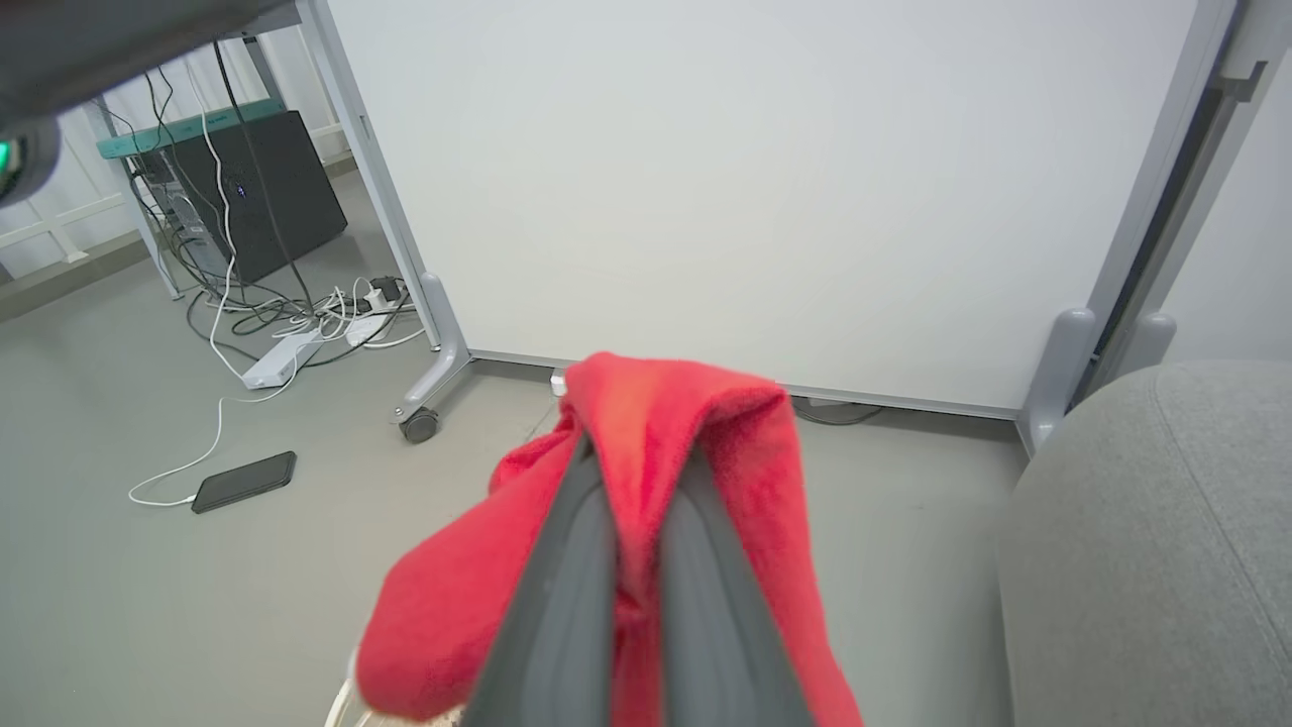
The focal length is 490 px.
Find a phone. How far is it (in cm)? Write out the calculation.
Location: (262, 476)
Edge pixels: (195, 498), (293, 466)
Size in the image = √((293 - 195)² + (498 - 466)²) = 103 px
Physical size ≈ 17.2 cm
Depth = focal length × physical size / size in the image = 490 × 17.2 / 103 = 81.8 cm
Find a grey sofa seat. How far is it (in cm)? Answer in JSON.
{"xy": [1146, 533], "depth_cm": 26.5}
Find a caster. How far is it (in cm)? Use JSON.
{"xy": [419, 427], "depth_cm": 85.4}
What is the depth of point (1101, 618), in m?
0.273
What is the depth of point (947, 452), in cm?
70.7
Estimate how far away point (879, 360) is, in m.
0.679
